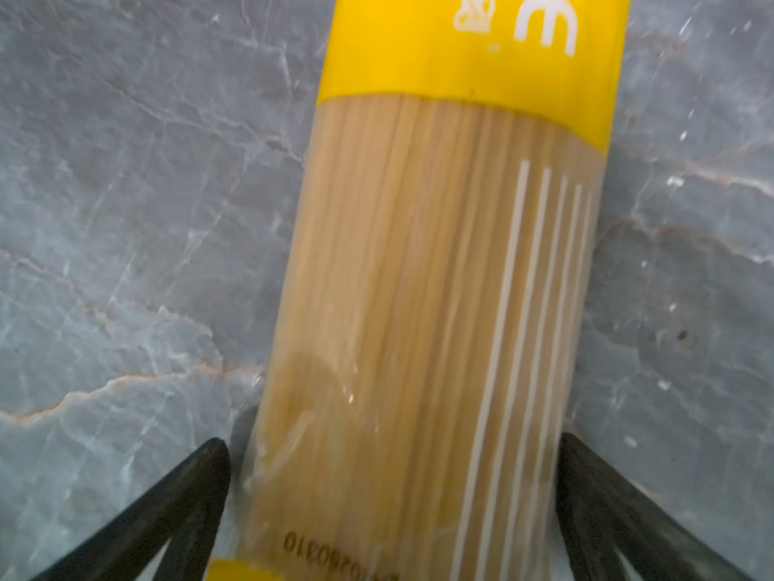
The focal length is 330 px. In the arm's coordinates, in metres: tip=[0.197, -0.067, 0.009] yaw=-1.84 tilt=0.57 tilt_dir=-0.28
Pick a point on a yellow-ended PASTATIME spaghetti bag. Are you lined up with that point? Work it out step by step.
Yellow-ended PASTATIME spaghetti bag: pixel (432, 301)
Where the gripper would land: (389, 461)
Error right in the image ≈ 0.009 m
Error up in the image ≈ 0.043 m
Image right, in the arm's axes = (cos(yaw), sin(yaw)) = (cos(-1.84), sin(-1.84)) = (-0.266, -0.964)
Image up, in the arm's axes = (-sin(yaw), cos(yaw)) = (0.964, -0.266)
Move = error right × image right + error up × image up = 0.009 × (-0.266, -0.964) + 0.043 × (0.964, -0.266) = (0.039, -0.020) m
Goal = tip + move = (0.197, -0.067) + (0.039, -0.020) = (0.236, -0.087) m
Length of the move = √(0.039² + (-0.020)²) = 0.044 m
Lined up (within 0.02 m)? 0.044 ≥ 0.02, so no
